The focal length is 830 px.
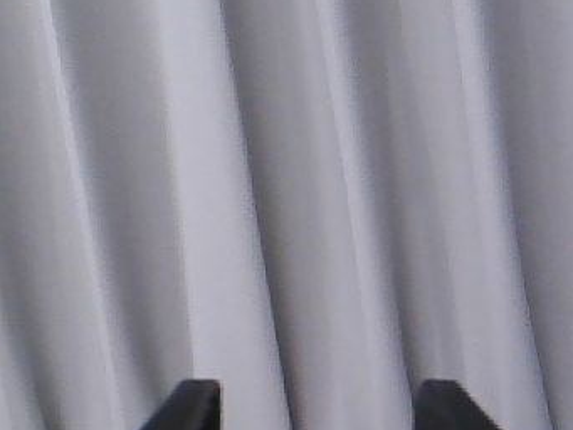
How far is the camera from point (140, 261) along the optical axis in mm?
844

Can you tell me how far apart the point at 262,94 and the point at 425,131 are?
16.0 centimetres

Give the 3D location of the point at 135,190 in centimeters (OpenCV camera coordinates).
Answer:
(-15.0, -2.4, 83.8)

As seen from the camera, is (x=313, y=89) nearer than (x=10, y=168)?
Yes

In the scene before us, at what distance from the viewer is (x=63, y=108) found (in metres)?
0.810

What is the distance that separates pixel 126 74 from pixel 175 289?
0.713 feet

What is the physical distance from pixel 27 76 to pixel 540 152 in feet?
1.639

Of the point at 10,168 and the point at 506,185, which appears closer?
the point at 506,185

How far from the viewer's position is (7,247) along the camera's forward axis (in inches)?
34.05

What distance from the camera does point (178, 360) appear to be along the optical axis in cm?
85.7

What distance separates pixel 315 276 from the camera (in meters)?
0.820

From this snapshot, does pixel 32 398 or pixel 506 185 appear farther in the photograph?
pixel 32 398

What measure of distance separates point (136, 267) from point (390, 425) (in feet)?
0.975

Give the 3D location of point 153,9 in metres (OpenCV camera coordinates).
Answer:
(-0.123, -0.192, 0.791)

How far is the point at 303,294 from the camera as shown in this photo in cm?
82.4

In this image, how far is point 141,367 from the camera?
853 mm

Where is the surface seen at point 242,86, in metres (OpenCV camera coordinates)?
(-0.041, -0.123, 0.801)

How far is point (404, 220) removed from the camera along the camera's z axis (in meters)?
0.790

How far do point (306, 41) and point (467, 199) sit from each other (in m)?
0.210

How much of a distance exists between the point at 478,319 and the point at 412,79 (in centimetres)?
23.6

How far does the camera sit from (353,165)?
0.770 m
